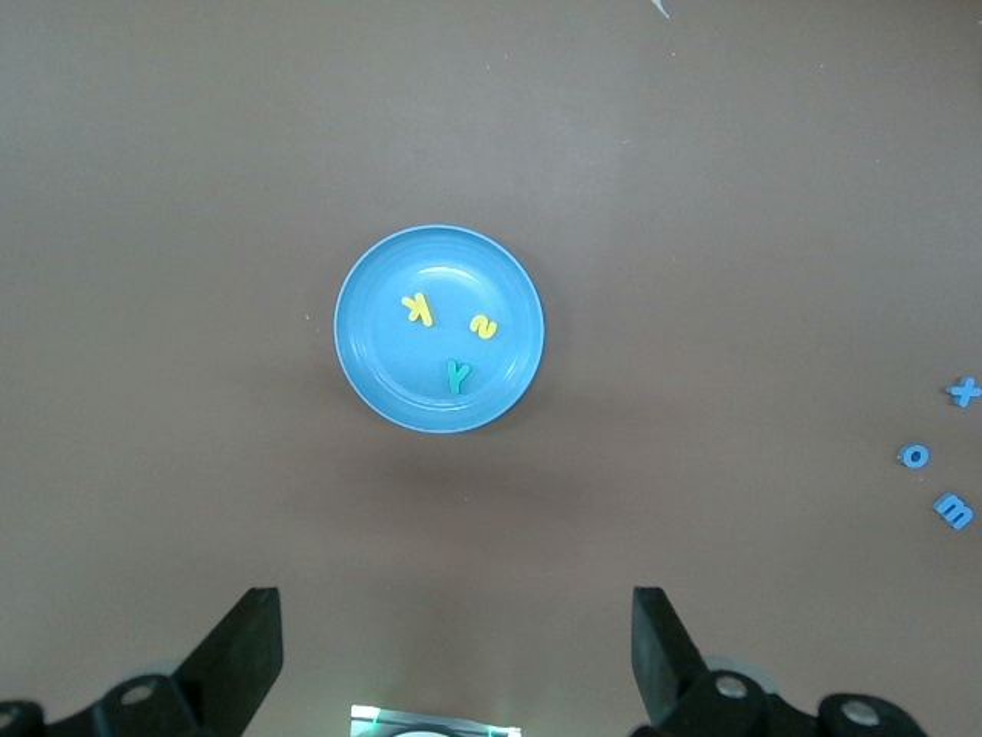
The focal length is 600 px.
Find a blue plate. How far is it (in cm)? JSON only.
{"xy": [438, 315], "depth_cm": 57.9}
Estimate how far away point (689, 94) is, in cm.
54.4
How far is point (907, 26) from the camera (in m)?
0.530
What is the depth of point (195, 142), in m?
0.557
